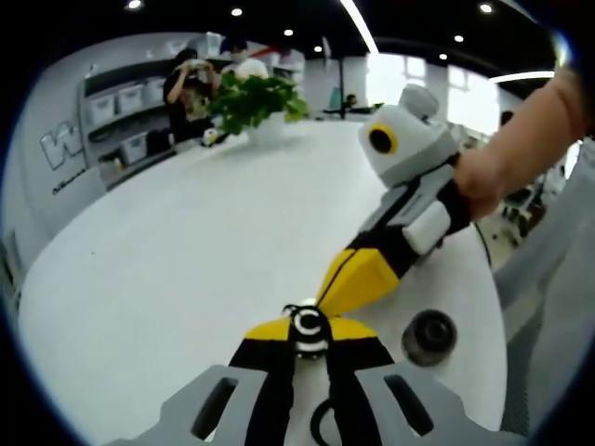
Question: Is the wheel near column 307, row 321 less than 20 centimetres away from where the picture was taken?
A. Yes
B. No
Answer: A

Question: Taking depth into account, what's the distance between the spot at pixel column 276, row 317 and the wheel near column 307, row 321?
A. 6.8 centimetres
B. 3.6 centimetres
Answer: B

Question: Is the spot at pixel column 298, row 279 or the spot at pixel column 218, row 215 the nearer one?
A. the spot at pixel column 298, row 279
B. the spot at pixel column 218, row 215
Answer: A

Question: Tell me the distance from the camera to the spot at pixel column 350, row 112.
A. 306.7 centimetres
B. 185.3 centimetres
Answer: A

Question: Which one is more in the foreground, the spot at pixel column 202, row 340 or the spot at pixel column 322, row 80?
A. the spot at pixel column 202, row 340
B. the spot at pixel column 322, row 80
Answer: A

